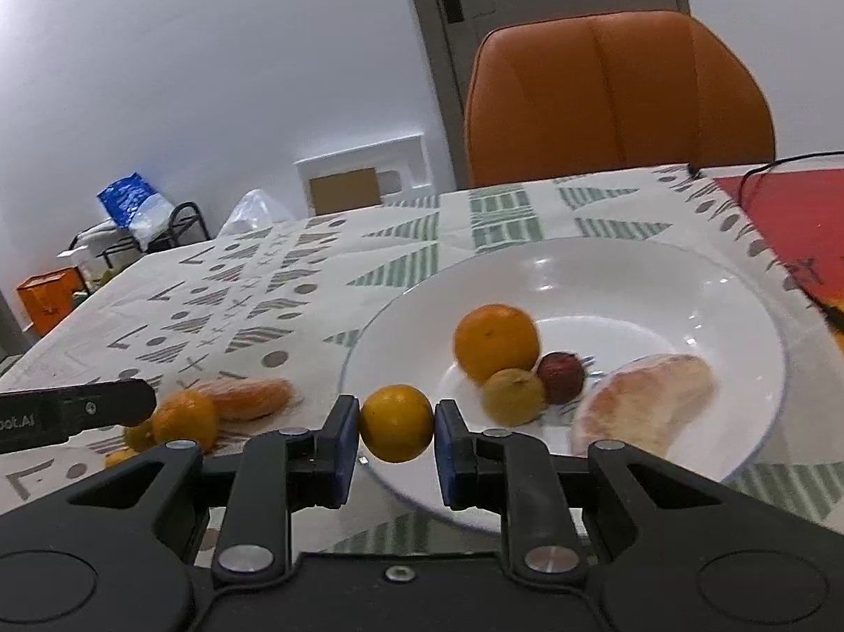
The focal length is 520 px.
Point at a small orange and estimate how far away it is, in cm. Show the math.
Location: (398, 423)
Endpoints: (396, 384), (396, 462)
Size in the image = 462 - 384 = 78 px
Actual size ~ 2.0 cm
Distance = focal length * actual size / size in the image = 520 * 2.0 / 78 = 13.3 cm
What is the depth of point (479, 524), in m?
0.16
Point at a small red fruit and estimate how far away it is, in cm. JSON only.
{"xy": [562, 377], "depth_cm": 23.0}
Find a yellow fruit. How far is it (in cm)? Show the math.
Location: (514, 395)
Endpoints: (481, 401), (543, 394)
Size in the image = sqrt((543 - 481)**2 + (401 - 394)**2) = 62 px
Actual size ~ 2.9 cm
Distance = focal length * actual size / size in the image = 520 * 2.9 / 62 = 24.3 cm
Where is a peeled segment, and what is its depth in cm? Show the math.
Location: (253, 395)
Endpoints: (241, 379), (242, 422)
Size in the image = sqrt((242 - 241)**2 + (422 - 379)**2) = 43 px
Actual size ~ 2.5 cm
Distance = focal length * actual size / size in the image = 520 * 2.5 / 43 = 30.2 cm
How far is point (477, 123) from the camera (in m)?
0.68
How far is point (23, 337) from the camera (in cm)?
233.3
